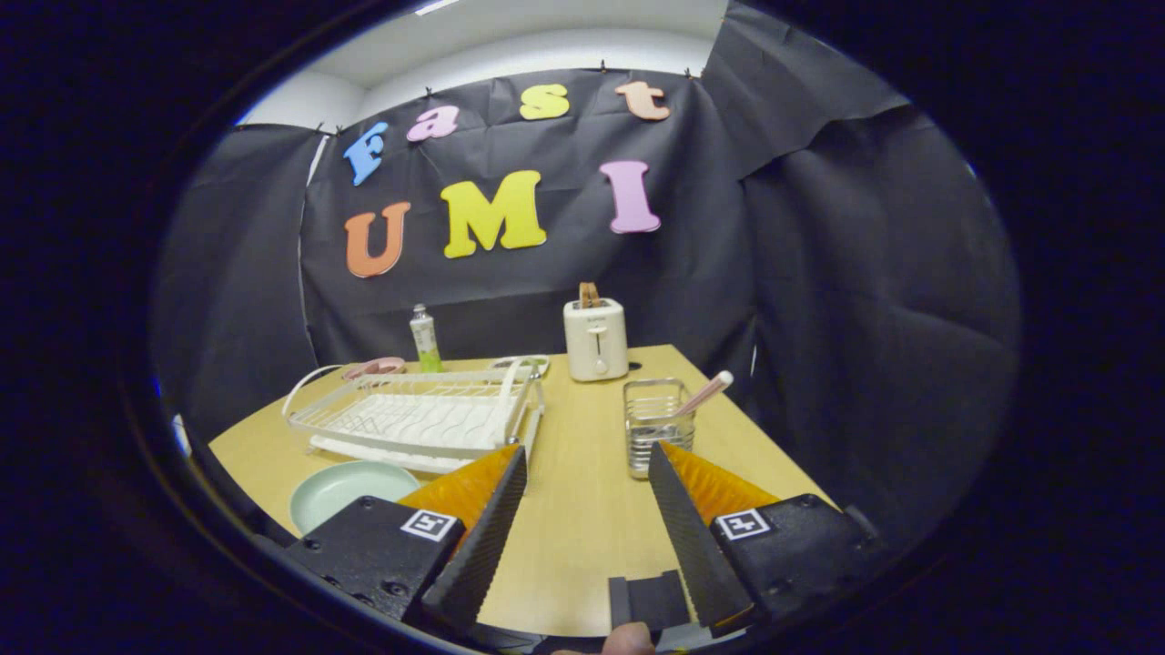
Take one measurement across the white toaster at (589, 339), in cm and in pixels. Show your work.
Actual span ≈ 11.6 cm
Edges: (566, 342), (625, 336)
Span in pixels = √((625 - 566)² + (342 - 336)²) = 59 px
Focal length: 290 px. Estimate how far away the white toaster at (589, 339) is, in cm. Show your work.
Depth = focal length · actual span / span in pixels = 290 · 11.6 / 59 = 57.0 cm
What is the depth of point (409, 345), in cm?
84.7
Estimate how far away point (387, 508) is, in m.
0.06
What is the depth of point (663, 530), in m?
0.20
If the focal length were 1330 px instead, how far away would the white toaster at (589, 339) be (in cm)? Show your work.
Depth = focal length · actual span / span in pixels = 1330 · 11.6 / 59 = 261.5 cm
